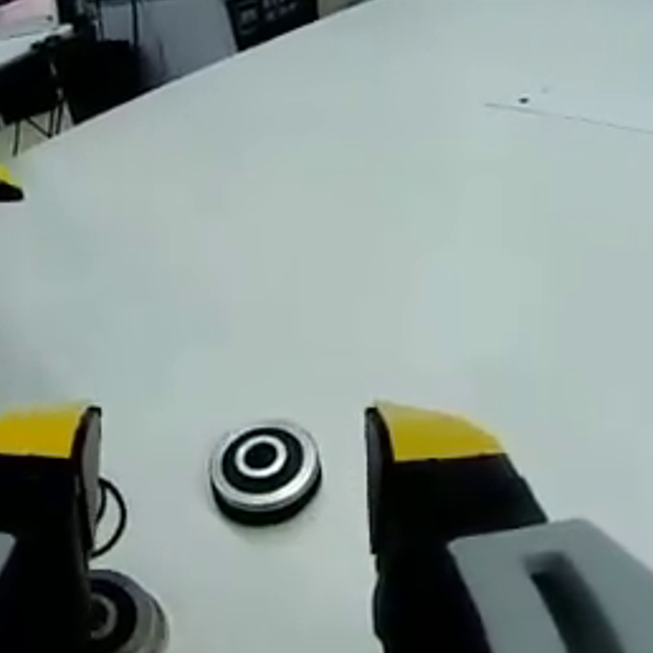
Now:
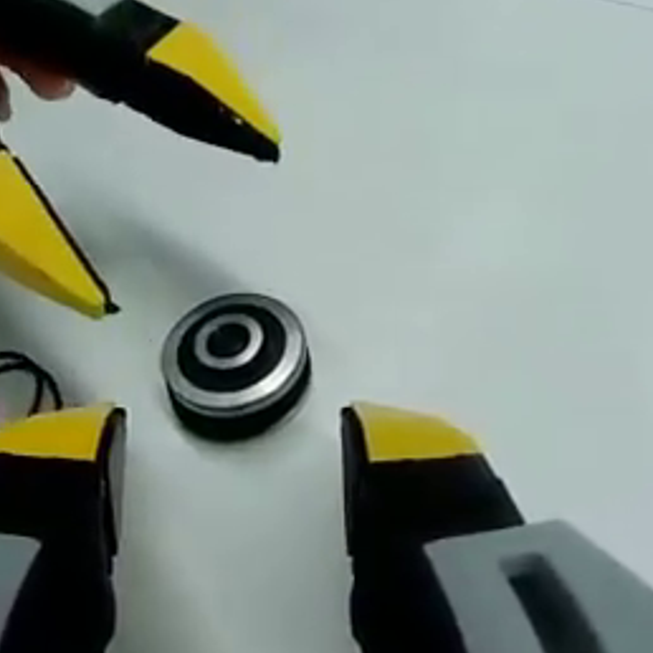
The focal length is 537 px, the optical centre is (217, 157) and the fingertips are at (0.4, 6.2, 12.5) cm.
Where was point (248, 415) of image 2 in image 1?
[277, 510]
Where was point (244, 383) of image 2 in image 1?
[273, 487]
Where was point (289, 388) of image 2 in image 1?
[307, 489]
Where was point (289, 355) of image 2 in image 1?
[307, 465]
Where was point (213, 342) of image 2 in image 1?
[249, 457]
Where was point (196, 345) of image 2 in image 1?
[235, 458]
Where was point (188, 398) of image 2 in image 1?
[229, 496]
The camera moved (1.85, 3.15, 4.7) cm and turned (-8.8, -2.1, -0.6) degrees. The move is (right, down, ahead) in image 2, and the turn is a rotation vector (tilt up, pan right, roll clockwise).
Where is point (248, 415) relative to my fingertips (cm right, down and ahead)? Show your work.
Match in image 1: (277, 510)
Lens distortion: too large to triangulate
Depth by eye ≈ 12.9 cm
Right of the camera ≈ 0.8 cm
Down from the camera ≈ 6.8 cm
From the fingertips = (right, down, depth) − fingertips = (0.8, 6.8, 12.9) − (0.4, 6.2, 12.5) = (0.4, 0.6, 0.4) cm
Between the fingers? yes
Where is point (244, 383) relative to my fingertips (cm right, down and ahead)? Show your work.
Match in image 1: (273, 487)
Lens distortion: too large to triangulate
Depth by eye ≈ 13.2 cm
Right of the camera ≈ 0.7 cm
Down from the camera ≈ 5.9 cm
From the fingertips = (right, down, depth) − fingertips = (0.7, 5.9, 13.2) − (0.4, 6.2, 12.5) = (0.3, -0.3, 0.7) cm
Between the fingers? maybe
